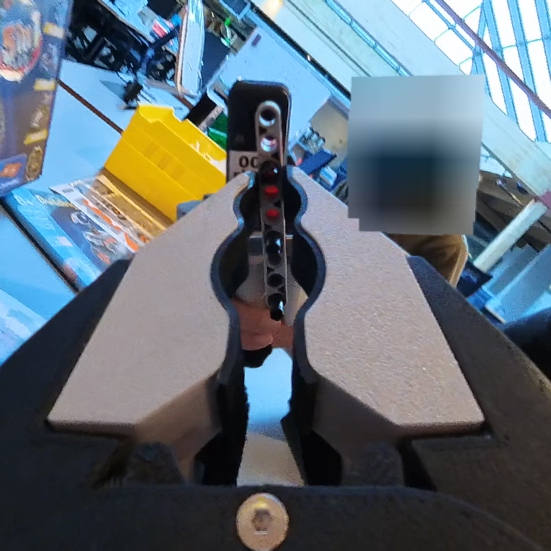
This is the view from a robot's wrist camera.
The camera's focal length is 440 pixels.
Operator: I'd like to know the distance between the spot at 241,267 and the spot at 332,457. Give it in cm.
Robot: roughly 31.0 cm
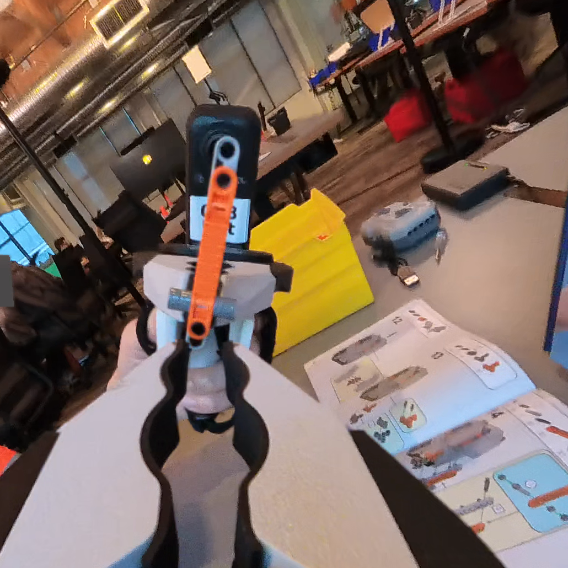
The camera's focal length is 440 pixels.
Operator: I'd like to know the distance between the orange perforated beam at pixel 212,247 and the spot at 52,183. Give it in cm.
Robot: roughly 273.2 cm
